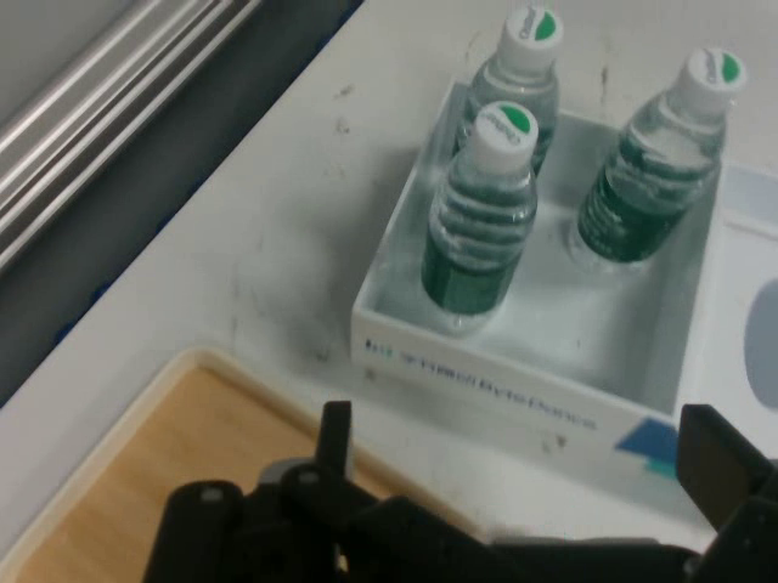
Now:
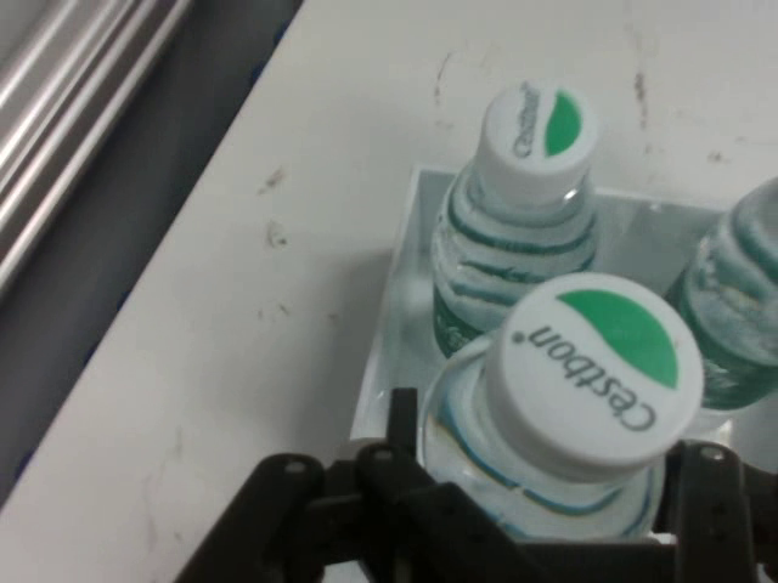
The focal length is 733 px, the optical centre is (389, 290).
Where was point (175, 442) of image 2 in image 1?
[258, 241]
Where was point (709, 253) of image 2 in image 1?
[618, 139]
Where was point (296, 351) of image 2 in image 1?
[346, 199]
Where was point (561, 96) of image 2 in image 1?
[546, 13]
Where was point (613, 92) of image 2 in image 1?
[586, 76]
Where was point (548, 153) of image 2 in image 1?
[536, 39]
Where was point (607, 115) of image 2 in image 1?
[579, 89]
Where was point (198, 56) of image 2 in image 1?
[276, 21]
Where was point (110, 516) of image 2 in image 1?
[209, 277]
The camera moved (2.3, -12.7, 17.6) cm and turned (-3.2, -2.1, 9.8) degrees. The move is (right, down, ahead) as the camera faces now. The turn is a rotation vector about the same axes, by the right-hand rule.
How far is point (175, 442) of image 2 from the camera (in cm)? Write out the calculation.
Match in image 1: (258, 241)
Lens distortion: small
Corrected for the turn = (258, 241) rotated by (3.2, 2.1, -9.8) degrees = (275, 221)
Parallax in y = 221 − 442 = -221 px
Pixels from centre = 221 − 290 = -69 px
Depth = (focal length × move down − pixels from centre × move ahead) / parallax = (733 × (-12.7) − (-69) × 17.6) / (-221) = (-9309.1 − (-1214.4)) / (-221) = -8094.7 / (-221) = 36.6 cm
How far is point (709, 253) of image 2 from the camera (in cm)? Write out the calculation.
Match in image 1: (618, 139)
Lens distortion: small
Corrected for the turn = (618, 139) rotated by (3.2, 2.1, -9.8) degrees = (618, 54)
Parallax in y = 54 − 253 = -199 px
Pixels from centre = 54 − 290 = -236 px
Depth = (focal length × move down − pixels from centre × move ahead) / parallax = (733 × (-12.7) − (-236) × 17.6) / (-199) = (-9309.1 − (-4153.6)) / (-199) = -5155.5 / (-199) = 25.9 cm
